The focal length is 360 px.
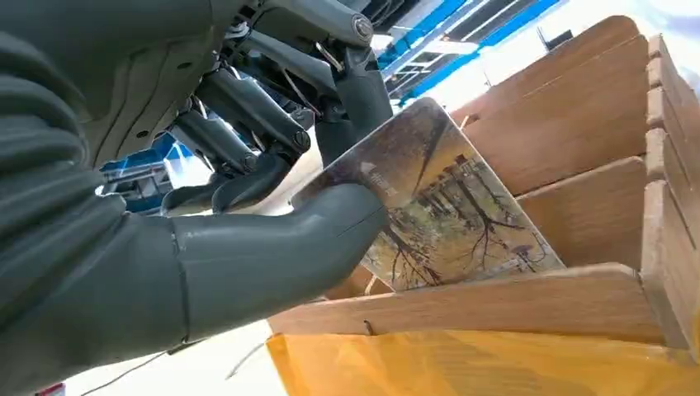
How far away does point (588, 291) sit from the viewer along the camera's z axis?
0.279 feet

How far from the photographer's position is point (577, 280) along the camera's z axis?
86 mm

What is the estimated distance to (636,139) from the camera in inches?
7.00

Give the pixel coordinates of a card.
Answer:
(450, 207)
